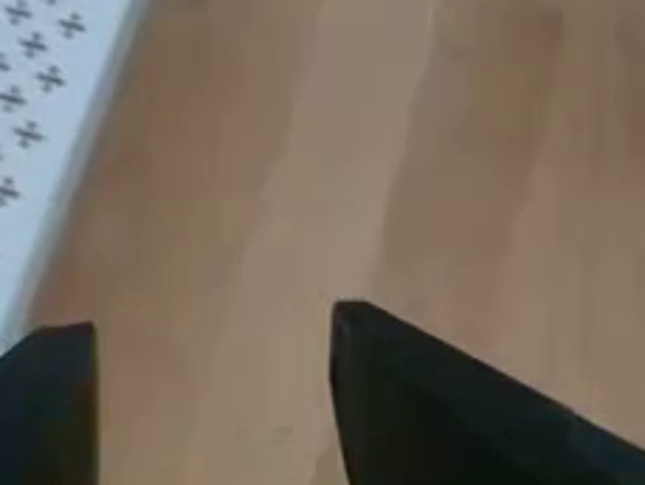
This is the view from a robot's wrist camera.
**Tell me the distance from the camera to the spot at pixel (147, 229).**
about 35.6 cm

**How far from the camera would you say the spot at pixel (418, 26) is?**
about 38.3 cm

**Tell which is farther away: the spot at pixel (423, 114) or the spot at pixel (9, 198).**
the spot at pixel (423, 114)

